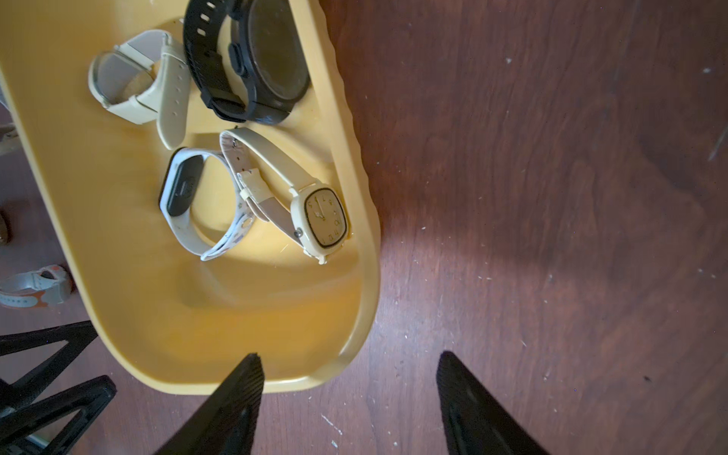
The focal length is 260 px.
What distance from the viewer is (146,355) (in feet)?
0.459

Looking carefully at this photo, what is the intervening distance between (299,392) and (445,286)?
0.131 meters

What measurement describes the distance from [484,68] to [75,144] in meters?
0.227

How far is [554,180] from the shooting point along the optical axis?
11.7cm

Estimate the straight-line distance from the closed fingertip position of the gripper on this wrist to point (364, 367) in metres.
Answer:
0.078

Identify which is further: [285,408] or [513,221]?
[285,408]

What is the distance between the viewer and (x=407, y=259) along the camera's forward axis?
0.144m

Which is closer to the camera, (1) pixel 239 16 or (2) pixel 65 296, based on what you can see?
(1) pixel 239 16

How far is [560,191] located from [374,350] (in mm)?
127

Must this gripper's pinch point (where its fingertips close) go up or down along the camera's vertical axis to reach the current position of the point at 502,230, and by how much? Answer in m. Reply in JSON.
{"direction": "up", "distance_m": 0.048}

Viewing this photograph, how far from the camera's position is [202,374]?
129mm

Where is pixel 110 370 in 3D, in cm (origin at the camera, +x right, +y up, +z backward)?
(-24.5, -13.8, -25.7)

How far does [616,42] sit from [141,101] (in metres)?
0.233

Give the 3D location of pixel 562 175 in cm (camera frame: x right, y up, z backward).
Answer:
(9.5, 2.1, -11.6)

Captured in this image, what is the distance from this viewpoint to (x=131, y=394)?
25.3 centimetres

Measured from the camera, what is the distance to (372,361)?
163mm

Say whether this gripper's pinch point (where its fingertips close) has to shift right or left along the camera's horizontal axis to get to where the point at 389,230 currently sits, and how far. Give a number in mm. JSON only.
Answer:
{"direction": "right", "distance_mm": 19}

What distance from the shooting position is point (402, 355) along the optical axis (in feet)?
0.509

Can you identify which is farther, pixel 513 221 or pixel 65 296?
pixel 65 296

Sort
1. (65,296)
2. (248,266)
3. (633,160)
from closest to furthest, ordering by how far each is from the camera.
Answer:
(633,160) → (248,266) → (65,296)

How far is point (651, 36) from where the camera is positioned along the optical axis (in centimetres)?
10.0

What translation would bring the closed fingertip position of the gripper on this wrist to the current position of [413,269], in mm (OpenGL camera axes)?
(33, 27, -48)

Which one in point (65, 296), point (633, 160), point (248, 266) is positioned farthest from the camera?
point (65, 296)

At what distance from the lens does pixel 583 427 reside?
0.133 m

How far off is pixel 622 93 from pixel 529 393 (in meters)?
0.140

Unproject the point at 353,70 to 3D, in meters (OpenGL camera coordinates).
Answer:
(0.000, 0.075, -0.134)

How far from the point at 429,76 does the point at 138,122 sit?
0.584 feet
